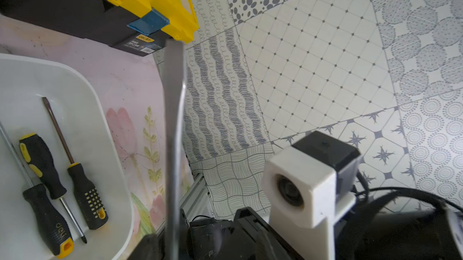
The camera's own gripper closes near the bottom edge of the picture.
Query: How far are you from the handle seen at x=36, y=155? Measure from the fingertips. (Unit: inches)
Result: 10.2 inches
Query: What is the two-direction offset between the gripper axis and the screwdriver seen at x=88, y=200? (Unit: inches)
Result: 6.6 inches to the left, 5.2 inches down
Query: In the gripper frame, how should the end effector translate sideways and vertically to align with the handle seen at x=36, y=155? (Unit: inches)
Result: 8.1 inches to the left, 2.1 inches down
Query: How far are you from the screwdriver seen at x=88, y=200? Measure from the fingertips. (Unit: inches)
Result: 10.5 inches
